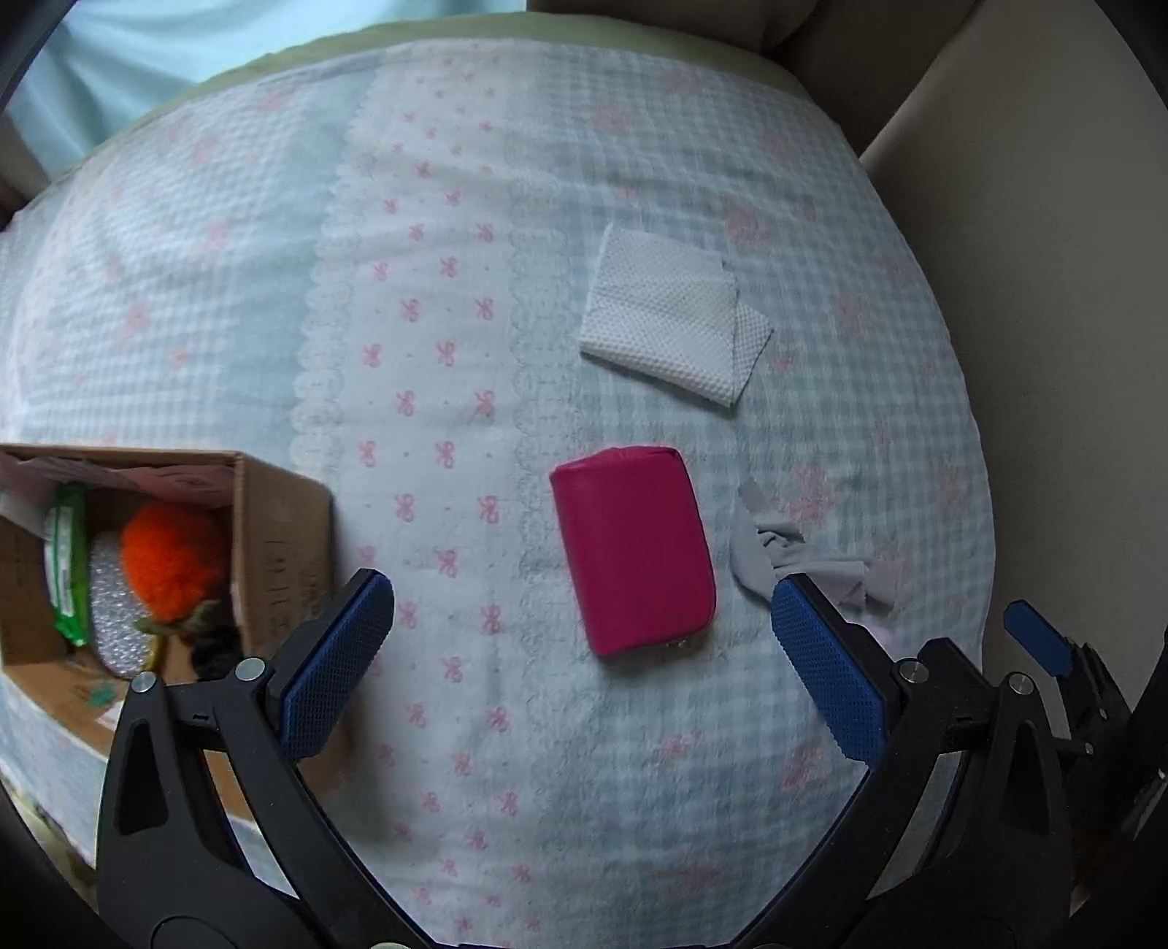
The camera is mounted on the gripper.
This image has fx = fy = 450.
If the robot turns its camera a little to the right, does the cardboard box located at (277, 515) move toward the middle of the view? -> no
If you read the photo like a line of Hebrew text, does the cardboard box located at (277, 515) come before or after the middle? -> after
